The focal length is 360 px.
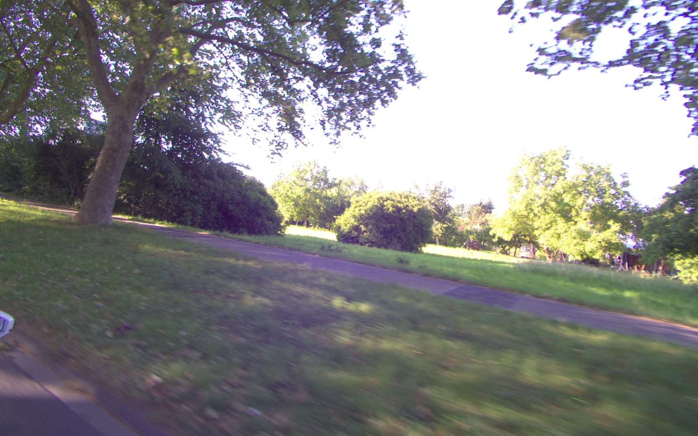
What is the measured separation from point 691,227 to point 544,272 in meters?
7.84

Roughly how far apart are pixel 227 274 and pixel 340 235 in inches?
1134

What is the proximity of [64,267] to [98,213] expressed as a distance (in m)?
6.27

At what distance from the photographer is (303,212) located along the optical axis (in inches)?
2607

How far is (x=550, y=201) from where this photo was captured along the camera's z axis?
130 feet

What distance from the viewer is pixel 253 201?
2435 centimetres

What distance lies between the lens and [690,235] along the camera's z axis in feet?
56.7

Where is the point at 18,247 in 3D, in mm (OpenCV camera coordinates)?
(-6873, 387, 7420)

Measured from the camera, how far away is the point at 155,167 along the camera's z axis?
22.3 meters

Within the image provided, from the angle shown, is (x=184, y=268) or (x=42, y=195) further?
(x=42, y=195)

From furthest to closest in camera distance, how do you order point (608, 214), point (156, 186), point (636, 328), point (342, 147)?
point (608, 214), point (156, 186), point (342, 147), point (636, 328)

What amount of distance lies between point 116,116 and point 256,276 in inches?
327

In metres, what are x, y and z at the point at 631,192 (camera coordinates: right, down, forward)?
(31.74, -3.86, 40.57)

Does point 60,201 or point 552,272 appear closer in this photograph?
point 552,272

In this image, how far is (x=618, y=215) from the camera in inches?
1524

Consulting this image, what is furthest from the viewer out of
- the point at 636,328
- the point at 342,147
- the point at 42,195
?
the point at 42,195

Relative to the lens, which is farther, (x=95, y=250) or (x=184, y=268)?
(x=95, y=250)

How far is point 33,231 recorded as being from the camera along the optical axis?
9410mm

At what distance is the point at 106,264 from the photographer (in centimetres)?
657

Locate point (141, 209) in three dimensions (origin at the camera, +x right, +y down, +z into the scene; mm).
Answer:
(-12904, -1085, 22137)

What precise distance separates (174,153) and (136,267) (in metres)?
24.2

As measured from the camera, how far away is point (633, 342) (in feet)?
16.3

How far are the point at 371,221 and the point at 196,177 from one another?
15639 millimetres
